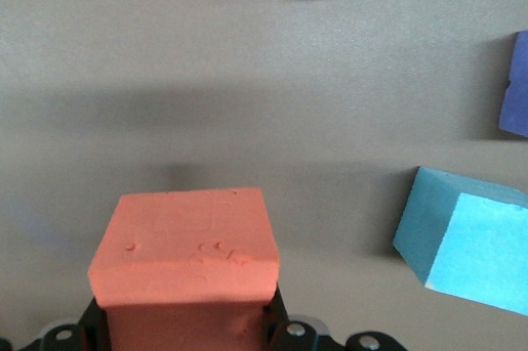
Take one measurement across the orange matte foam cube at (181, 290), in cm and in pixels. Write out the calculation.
Real size ≈ 5.8 cm
Opposite edges: (93, 290), (275, 290)
Apparent size = 275 − 93 = 182 px
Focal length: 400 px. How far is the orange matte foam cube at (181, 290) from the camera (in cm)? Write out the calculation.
Depth = focal length × real size / apparent size = 400 × 5.8 / 182 = 12.7 cm
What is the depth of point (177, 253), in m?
0.130
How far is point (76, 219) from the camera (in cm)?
30.4
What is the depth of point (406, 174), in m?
0.265
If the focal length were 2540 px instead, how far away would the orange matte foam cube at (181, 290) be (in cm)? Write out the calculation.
Depth = focal length × real size / apparent size = 2540 × 5.8 / 182 = 80.9 cm
